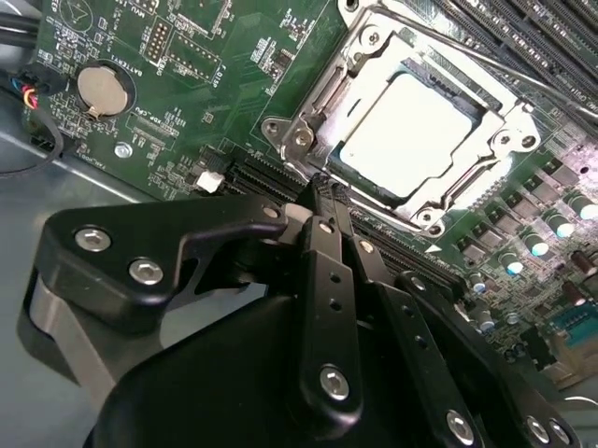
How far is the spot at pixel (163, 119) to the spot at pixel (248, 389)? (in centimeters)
approximately 13.1 cm
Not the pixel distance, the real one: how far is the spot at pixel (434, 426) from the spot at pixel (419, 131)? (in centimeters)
approximately 11.4 cm
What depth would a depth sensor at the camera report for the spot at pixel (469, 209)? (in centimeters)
approximately 17.6 cm
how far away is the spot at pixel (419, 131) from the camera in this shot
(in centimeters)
approximately 14.8 cm
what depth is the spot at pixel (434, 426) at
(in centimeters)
approximately 6.3 cm
